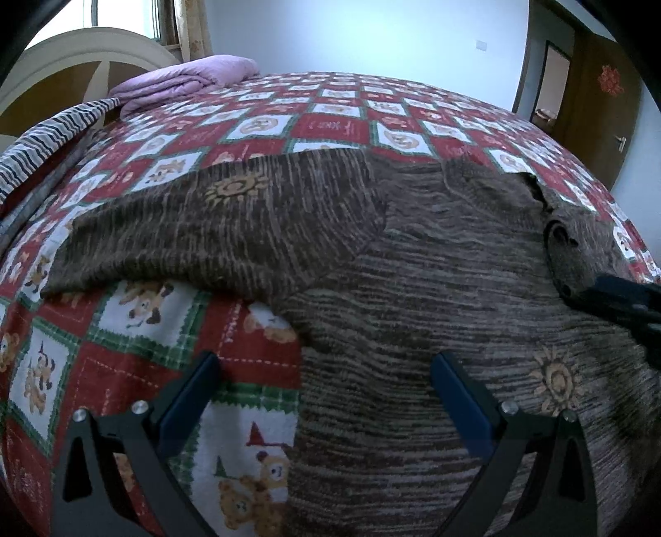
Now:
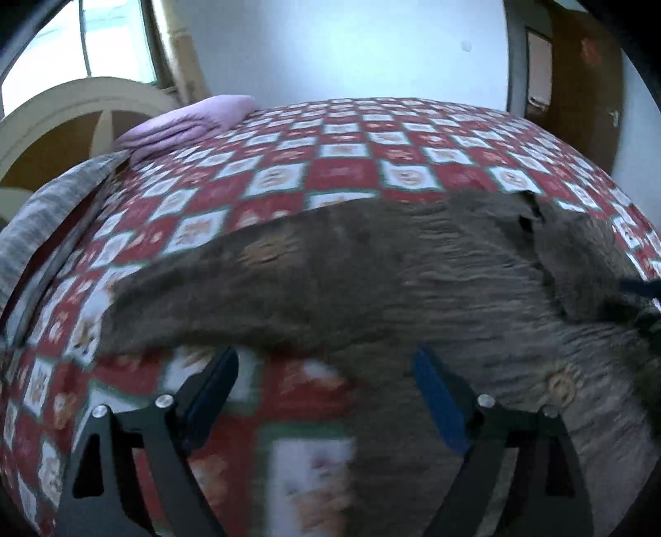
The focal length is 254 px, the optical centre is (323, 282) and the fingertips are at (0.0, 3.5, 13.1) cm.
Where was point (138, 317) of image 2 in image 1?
[89, 253]
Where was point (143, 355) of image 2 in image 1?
[86, 291]
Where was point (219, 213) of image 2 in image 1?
[194, 154]
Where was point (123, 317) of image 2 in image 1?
[75, 252]
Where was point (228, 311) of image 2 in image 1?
[179, 245]
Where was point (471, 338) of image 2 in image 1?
[459, 303]
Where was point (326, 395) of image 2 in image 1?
[277, 350]
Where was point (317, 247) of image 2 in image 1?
[289, 186]
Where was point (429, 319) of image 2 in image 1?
[411, 275]
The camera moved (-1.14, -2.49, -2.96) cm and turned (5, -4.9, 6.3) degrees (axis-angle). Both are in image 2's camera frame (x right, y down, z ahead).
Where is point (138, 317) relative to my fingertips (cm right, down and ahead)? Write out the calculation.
In image 1: (89, 253)
Lens distortion: too large to triangulate
Depth by eye ≈ 19.2 cm
Right of the camera ≈ -17.5 cm
Down from the camera ≈ 3.3 cm
Offset = (right, down, depth) - fingertips = (-17.5, 3.3, 19.2) - (0.0, 3.5, 13.1) = (-17.5, -0.2, 6.1) cm
Between the fingers? no
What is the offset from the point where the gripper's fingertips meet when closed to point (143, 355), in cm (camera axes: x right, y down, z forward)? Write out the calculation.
In image 1: (86, 291)
Lens distortion: too large to triangulate
Depth by eye ≈ 17.0 cm
Right of the camera ≈ -15.3 cm
Down from the camera ≈ 6.2 cm
Offset = (right, down, depth) - fingertips = (-15.3, 6.2, 17.0) - (0.0, 3.5, 13.1) = (-15.3, 2.7, 3.9) cm
Between the fingers? no
